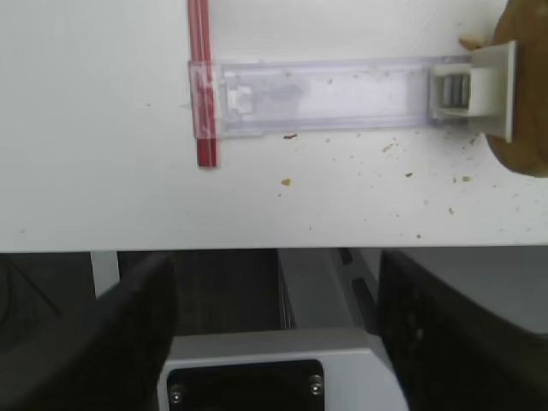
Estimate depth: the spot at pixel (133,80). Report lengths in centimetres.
21.7
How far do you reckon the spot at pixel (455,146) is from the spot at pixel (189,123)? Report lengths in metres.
0.141
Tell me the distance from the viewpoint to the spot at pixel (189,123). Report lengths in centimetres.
22.2
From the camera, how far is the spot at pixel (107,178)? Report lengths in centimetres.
22.9
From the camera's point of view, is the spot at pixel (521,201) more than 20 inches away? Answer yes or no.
no
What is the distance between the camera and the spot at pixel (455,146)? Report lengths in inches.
8.8
